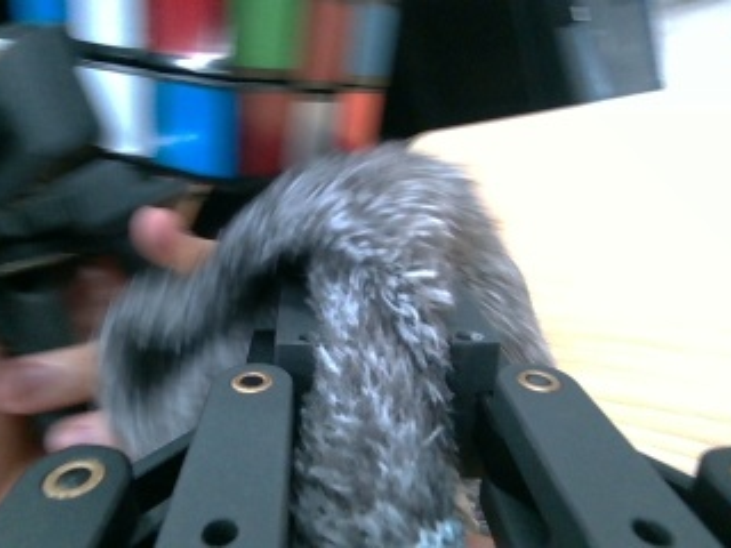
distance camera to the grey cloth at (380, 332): 8.1 centimeters
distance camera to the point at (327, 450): 7.2 centimeters
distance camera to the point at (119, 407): 12.4 centimeters
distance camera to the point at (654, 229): 31.2 centimeters
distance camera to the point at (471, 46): 132.2 centimeters
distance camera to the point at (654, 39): 167.7 centimeters
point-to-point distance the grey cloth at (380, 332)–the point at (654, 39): 200.0 centimeters
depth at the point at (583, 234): 33.8 centimeters
